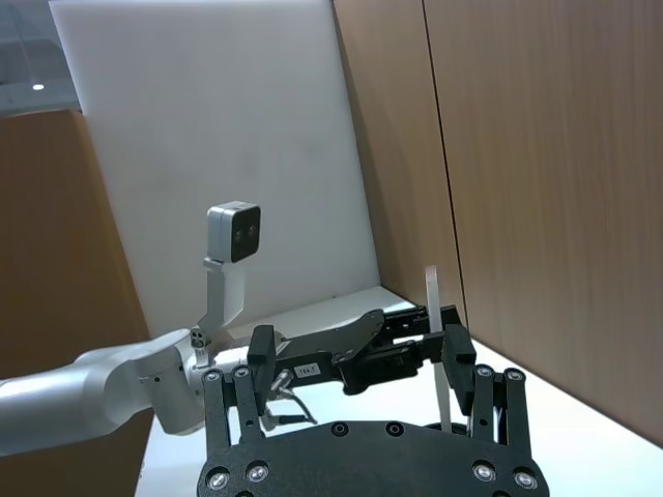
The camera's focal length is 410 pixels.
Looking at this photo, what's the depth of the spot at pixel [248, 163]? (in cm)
85.9 centimetres from the camera.
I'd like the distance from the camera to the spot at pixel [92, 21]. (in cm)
Close to 73.6 centimetres.
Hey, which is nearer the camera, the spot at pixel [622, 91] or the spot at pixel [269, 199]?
It's the spot at pixel [622, 91].
